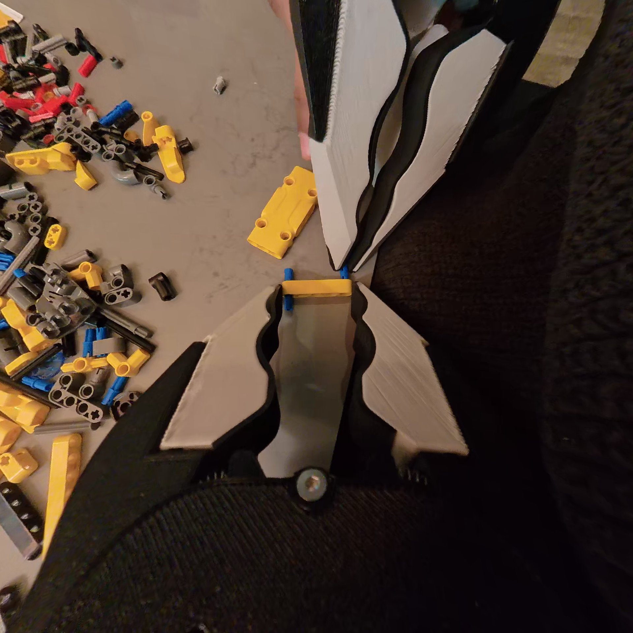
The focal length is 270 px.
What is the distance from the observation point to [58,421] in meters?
0.142

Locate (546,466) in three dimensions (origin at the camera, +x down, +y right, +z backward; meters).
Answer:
(0.035, 0.054, -0.062)

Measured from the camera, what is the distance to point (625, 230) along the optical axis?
0.184 ft

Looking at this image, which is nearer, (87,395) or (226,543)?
(226,543)

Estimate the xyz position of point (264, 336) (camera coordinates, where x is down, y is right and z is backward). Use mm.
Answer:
(7, -19, -99)

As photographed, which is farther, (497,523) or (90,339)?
(90,339)

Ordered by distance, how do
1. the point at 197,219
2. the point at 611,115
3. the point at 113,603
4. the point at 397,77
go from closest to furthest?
the point at 113,603
the point at 611,115
the point at 397,77
the point at 197,219

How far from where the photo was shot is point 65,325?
0.142m

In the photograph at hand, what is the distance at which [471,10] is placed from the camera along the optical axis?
0.295ft

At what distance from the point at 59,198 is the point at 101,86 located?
3.55 inches

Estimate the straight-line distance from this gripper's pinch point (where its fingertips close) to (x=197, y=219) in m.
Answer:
0.089

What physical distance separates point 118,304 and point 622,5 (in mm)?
230

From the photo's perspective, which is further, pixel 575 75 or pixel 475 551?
pixel 575 75

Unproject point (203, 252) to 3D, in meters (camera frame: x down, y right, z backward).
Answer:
(-0.039, -0.069, -0.162)

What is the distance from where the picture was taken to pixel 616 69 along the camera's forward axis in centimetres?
7.2

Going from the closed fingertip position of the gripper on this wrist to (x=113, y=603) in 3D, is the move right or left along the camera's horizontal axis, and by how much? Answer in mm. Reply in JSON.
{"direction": "left", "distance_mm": 29}

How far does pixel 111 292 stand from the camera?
149 millimetres

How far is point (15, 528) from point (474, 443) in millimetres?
205

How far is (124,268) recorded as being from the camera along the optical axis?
15.4 cm

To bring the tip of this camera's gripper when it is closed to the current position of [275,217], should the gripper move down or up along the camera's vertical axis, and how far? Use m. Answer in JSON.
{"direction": "up", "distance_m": 0.044}

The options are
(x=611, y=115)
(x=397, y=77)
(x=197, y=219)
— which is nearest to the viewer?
(x=611, y=115)

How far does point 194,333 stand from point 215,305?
0.78 inches

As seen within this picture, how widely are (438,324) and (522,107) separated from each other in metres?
0.135

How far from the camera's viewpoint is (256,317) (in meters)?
0.107

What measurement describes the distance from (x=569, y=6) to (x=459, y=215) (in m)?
1.951

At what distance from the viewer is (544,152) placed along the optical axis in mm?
111

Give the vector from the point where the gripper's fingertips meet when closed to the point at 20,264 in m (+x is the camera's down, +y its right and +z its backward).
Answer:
(-0.016, -0.177, -0.006)
